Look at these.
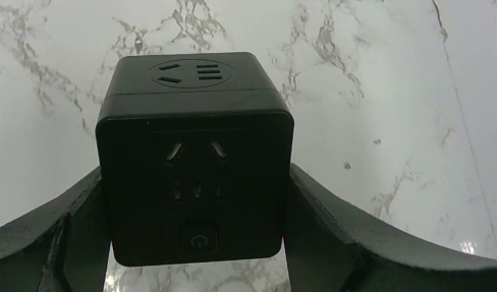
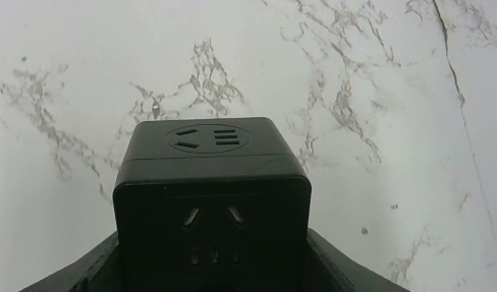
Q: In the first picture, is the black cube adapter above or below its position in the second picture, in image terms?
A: above
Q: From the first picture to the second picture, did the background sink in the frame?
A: yes
